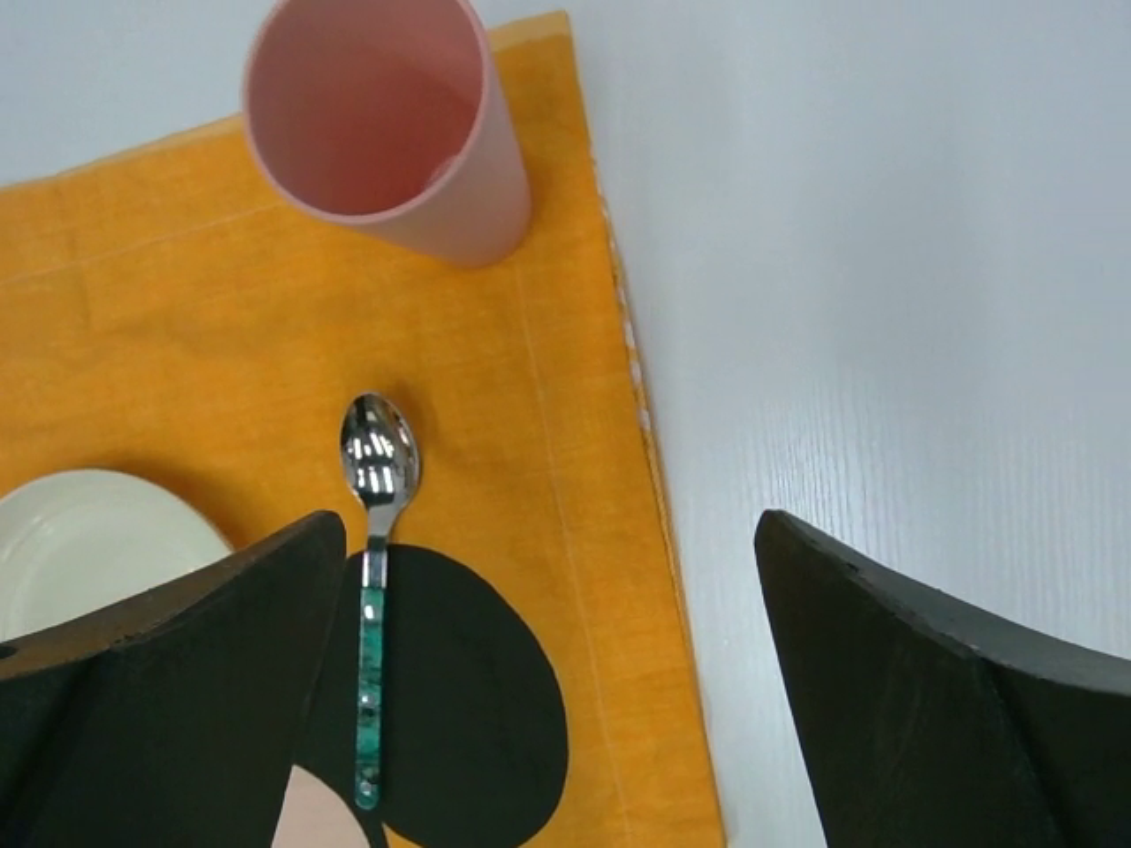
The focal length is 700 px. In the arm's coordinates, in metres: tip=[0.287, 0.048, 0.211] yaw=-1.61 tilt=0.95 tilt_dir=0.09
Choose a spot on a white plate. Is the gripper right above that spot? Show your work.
White plate: at (89, 537)
Going straight down, the gripper lands at: (619, 498)
Gap right in the picture ≈ -0.296 m
Gap up in the picture ≈ -0.027 m
Picture right, in the arm's axes = (cos(yaw), sin(yaw)) = (cos(-1.61), sin(-1.61)) = (-0.039, -0.999)
Picture up, in the arm's axes = (-sin(yaw), cos(yaw)) = (0.999, -0.039)
Move = gap right × picture right + gap up × picture up = -0.296 × (-0.039, -0.999) + (-0.027) × (0.999, -0.039) = (-0.015, 0.297) m
New position = tip + move = (0.287, 0.048) + (-0.015, 0.297) = (0.272, 0.345) m
Length of the move = √((-0.015)² + 0.297²) = 0.297 m
Lined up (within 0.02 m)? 0.297 ≥ 0.02, so no
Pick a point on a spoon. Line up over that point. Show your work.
Spoon: at (379, 449)
Going straight down, the gripper lands at: (619, 498)
Gap right in the picture ≈ -0.113 m
Gap up in the picture ≈ 0.022 m
Picture right, in the arm's axes = (cos(yaw), sin(yaw)) = (cos(-1.61), sin(-1.61)) = (-0.039, -0.999)
Picture up, in the arm's axes = (-sin(yaw), cos(yaw)) = (0.999, -0.039)
Move = gap right × picture right + gap up × picture up = -0.113 × (-0.039, -0.999) + 0.022 × (0.999, -0.039) = (0.026, 0.112) m
New position = tip + move = (0.287, 0.048) + (0.026, 0.112) = (0.313, 0.160) m
Length of the move = √(0.026² + 0.112²) = 0.115 m
Lined up before moving (within 0.02 m)? 0.115 ≥ 0.02, so no
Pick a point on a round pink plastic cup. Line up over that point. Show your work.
Round pink plastic cup: at (375, 105)
Going straight down, the gripper lands at: (619, 498)
Gap right in the picture ≈ -0.093 m
Gap up in the picture ≈ 0.160 m
Picture right, in the arm's axes = (cos(yaw), sin(yaw)) = (cos(-1.61), sin(-1.61)) = (-0.039, -0.999)
Picture up, in the arm's axes = (-sin(yaw), cos(yaw)) = (0.999, -0.039)
Move = gap right × picture right + gap up × picture up = -0.093 × (-0.039, -0.999) + 0.160 × (0.999, -0.039) = (0.163, 0.087) m
New position = tip + move = (0.287, 0.048) + (0.163, 0.087) = (0.450, 0.135) m
Length of the move = √(0.163² + 0.087²) = 0.185 m
Lined up before moving (within 0.02 m)? 0.185 ≥ 0.02, so no
